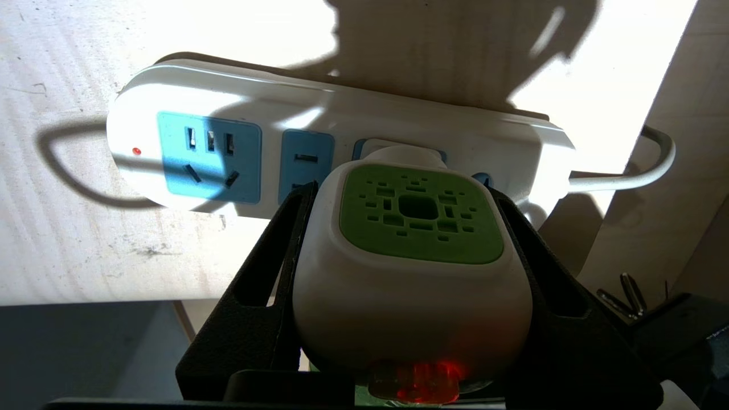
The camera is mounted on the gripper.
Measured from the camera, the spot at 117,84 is 5.6 inches away.
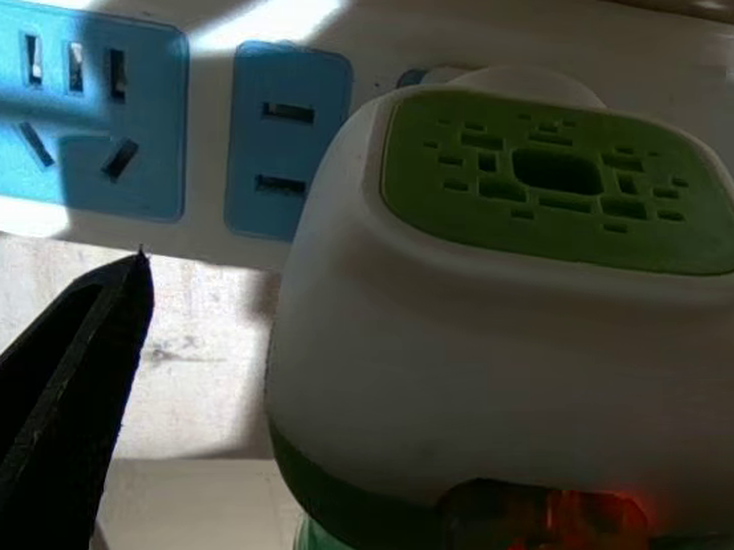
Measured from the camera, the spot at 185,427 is 8.4 inches away.
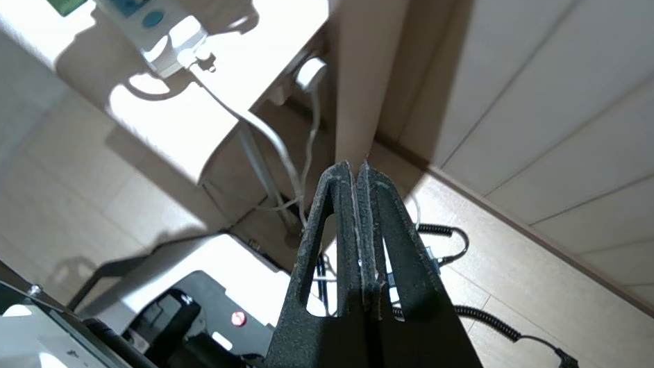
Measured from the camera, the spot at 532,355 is 39.8 inches away.
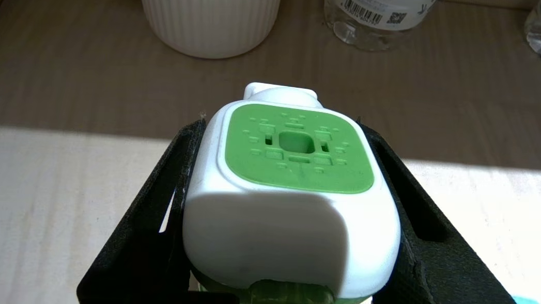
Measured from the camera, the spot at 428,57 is 9.6 inches away.
